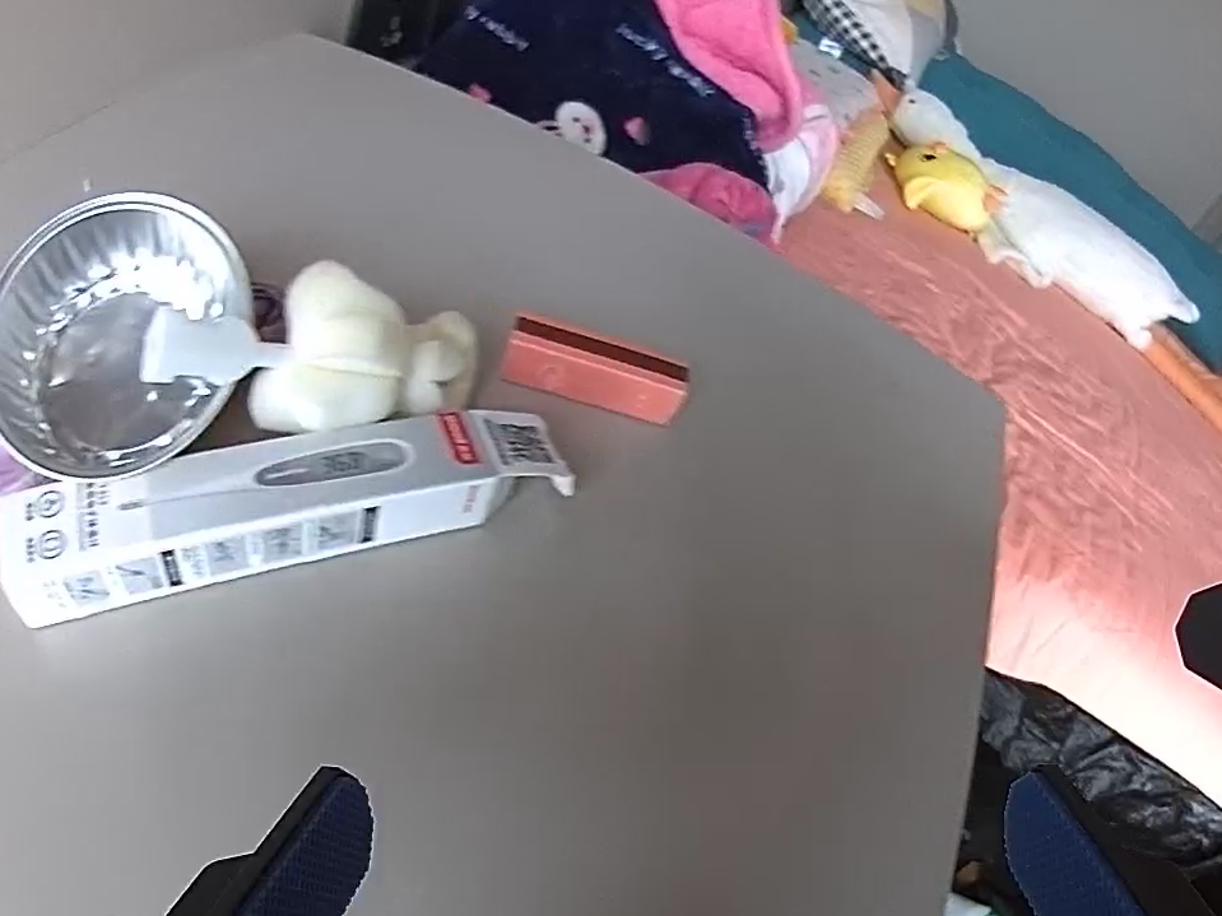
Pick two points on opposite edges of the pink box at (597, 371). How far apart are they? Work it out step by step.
True size ≈ 6.6 cm
Edges: (506, 343), (686, 399)
Size in the image = √((686 - 506)² + (399 - 343)²) = 189 px
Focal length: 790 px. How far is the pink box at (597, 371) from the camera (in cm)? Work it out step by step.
Depth = focal length · true size / size in the image = 790 · 6.6 / 189 = 27.6 cm
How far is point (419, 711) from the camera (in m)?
0.194
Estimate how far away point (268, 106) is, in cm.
30.9
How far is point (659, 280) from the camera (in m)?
0.338
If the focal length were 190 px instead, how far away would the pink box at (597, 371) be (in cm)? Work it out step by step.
Depth = focal length · true size / size in the image = 190 · 6.6 / 189 = 6.6 cm
